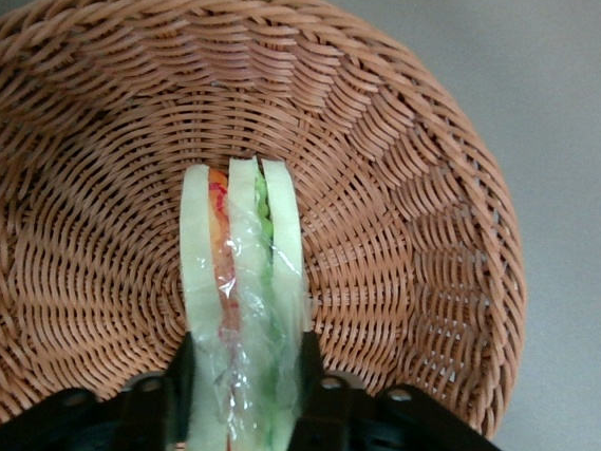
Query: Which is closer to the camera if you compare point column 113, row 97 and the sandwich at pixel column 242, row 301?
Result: the sandwich at pixel column 242, row 301
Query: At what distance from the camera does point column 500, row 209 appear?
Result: 17.7 cm
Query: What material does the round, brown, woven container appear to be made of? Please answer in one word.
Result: Wicker
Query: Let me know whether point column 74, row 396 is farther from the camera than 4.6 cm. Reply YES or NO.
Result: YES
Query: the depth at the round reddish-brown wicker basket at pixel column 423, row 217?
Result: 20.6 cm
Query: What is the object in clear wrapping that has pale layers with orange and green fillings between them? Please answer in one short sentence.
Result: It is a sandwich wrapped in clear plastic.
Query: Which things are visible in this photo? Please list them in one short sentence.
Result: The photo shows a wrapped sandwich, a round woven basket, black gripper fingers and a plain grey surface.
